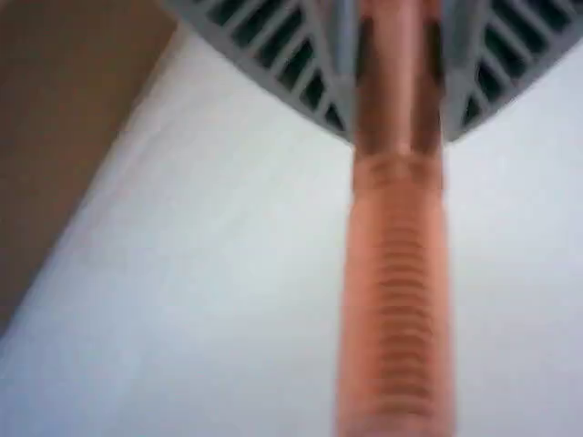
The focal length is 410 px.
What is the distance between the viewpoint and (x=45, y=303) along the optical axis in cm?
15.7

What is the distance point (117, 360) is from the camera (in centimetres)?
18.1

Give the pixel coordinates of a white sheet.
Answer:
[182, 301]

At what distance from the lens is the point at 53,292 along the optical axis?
155mm

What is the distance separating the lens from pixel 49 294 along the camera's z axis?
0.155 m
